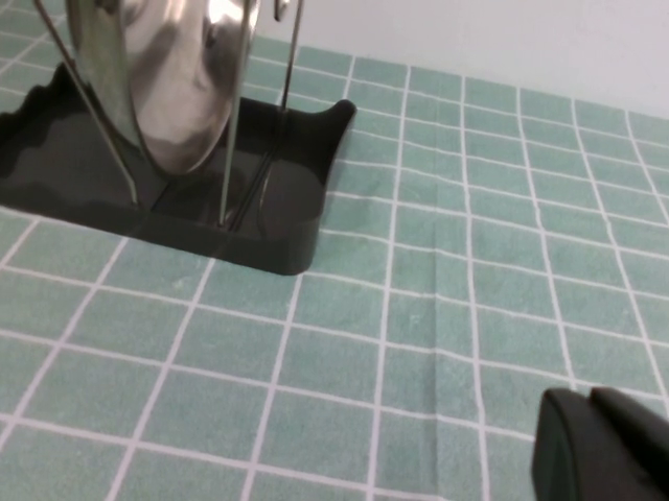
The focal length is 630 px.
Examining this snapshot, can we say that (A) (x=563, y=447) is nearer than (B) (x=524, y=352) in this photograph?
Yes

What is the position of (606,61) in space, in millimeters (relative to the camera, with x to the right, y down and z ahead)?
(226, -168, 528)

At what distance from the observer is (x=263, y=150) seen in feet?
1.387

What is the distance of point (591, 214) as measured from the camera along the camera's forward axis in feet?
1.403

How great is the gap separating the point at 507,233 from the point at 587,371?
0.106 metres

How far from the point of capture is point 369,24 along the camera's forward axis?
1.741 feet

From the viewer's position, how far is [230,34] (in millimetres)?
362

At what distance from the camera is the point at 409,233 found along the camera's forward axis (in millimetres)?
380

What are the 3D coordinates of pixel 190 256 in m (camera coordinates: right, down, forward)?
(-0.074, -0.004, 0.333)

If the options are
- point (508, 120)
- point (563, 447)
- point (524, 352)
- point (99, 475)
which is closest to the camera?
point (563, 447)

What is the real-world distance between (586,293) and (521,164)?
0.130 m

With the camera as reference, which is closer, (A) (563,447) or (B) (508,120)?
(A) (563,447)

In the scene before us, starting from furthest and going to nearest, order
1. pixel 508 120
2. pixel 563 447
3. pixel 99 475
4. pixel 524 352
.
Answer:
pixel 508 120 > pixel 524 352 > pixel 99 475 > pixel 563 447

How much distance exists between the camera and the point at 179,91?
34.5 centimetres

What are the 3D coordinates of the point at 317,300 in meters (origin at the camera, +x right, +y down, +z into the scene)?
(-0.008, 0.018, 0.325)

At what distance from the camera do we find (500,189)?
1.420 feet

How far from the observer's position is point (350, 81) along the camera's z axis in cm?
51.4

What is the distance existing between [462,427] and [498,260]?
0.411 ft

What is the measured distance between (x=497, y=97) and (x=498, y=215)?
0.166 metres

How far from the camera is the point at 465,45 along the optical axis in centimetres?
53.3

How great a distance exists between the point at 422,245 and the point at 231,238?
116 mm

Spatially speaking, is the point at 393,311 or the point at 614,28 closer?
the point at 393,311

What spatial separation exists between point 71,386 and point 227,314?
76mm
